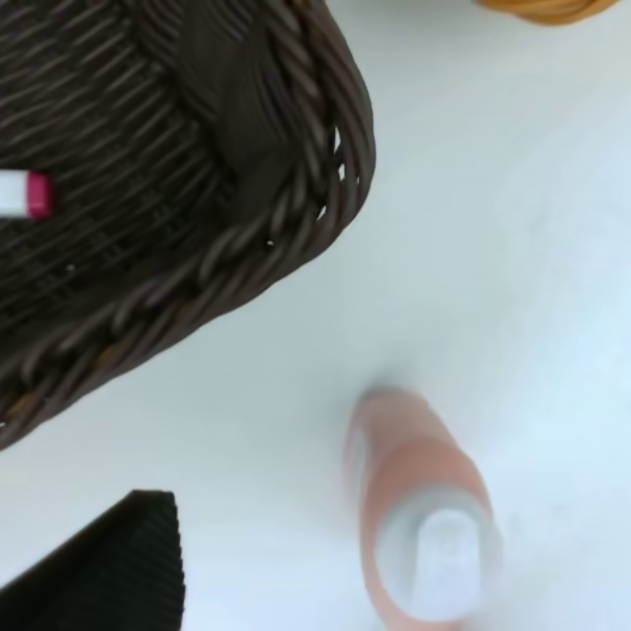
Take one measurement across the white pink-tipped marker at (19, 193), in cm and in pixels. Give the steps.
Actual size ≈ 1.4 cm
Edge pixels: (19, 171), (19, 218)
Size in pixels = 218 - 171 = 47 px
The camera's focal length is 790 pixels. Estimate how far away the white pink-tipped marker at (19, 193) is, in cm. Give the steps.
Depth = focal length · actual size / size in pixels = 790 · 1.4 / 47 = 23.5 cm
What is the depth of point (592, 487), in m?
0.285
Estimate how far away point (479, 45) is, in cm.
27.2
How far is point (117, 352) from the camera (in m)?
0.166
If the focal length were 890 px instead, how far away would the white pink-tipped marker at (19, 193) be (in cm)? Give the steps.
Depth = focal length · actual size / size in pixels = 890 · 1.4 / 47 = 26.5 cm
